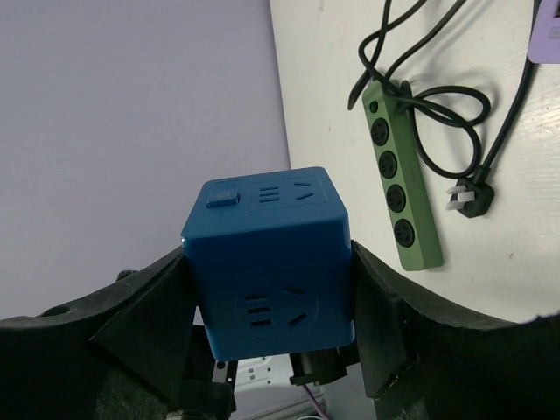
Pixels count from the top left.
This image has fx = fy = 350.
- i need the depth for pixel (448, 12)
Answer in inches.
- 13.4 inches
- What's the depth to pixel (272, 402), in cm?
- 81.8 centimetres
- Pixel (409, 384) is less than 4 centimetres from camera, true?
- no
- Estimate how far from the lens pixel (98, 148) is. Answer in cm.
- 71.6 centimetres
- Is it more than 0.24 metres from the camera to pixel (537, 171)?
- yes
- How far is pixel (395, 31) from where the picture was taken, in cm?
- 43.5 centimetres
